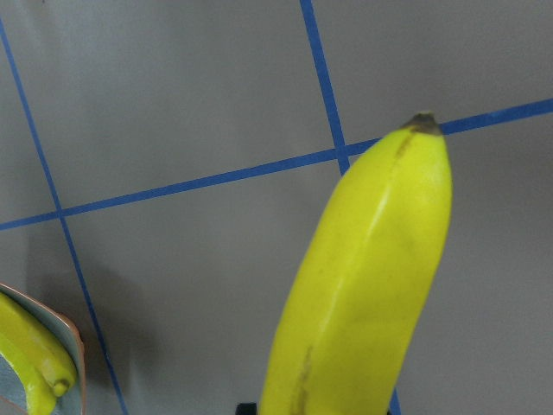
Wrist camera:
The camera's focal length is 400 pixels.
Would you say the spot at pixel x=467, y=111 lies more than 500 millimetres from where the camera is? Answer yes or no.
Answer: no
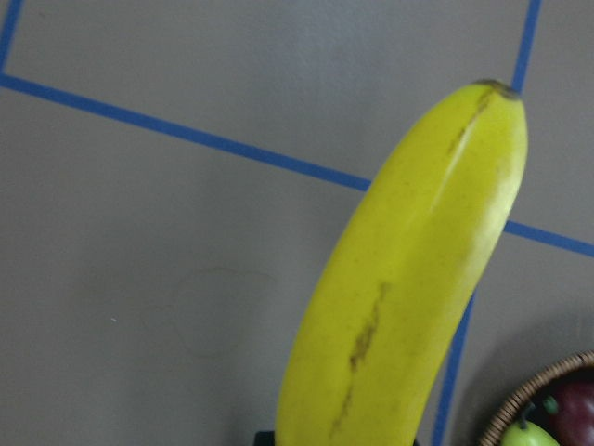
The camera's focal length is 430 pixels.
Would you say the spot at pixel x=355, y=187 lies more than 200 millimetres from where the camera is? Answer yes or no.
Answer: yes
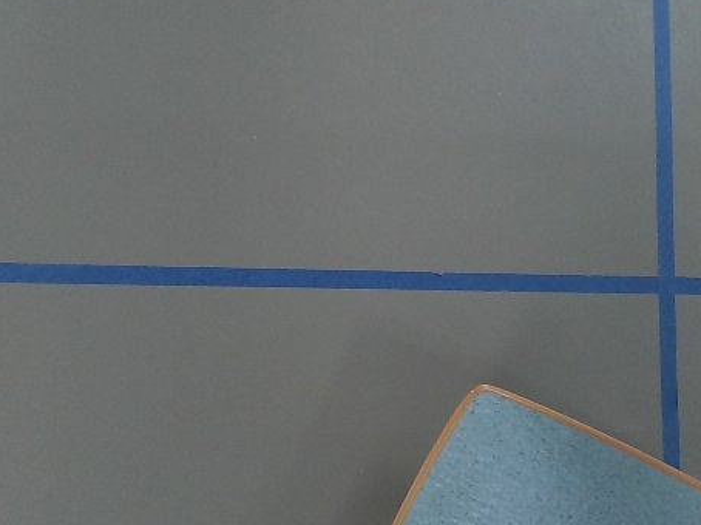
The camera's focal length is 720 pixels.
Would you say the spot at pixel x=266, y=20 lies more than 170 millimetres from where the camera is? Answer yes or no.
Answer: yes
